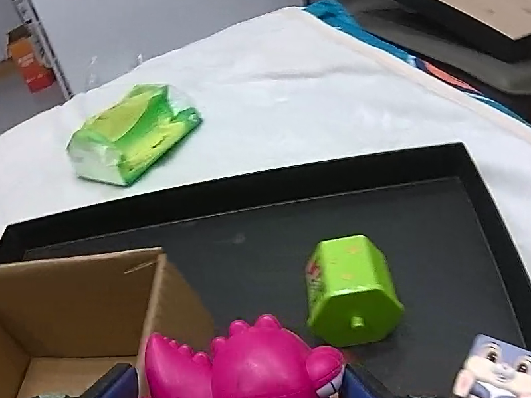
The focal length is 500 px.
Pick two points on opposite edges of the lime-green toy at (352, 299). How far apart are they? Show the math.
Physical span ≈ 6.7 cm
Endpoints: (343, 237), (359, 345)
Apparent span = √((359 − 343)² + (345 − 237)²) = 109 px
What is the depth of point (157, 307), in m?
0.229
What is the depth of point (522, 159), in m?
0.367
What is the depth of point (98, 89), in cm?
71.2
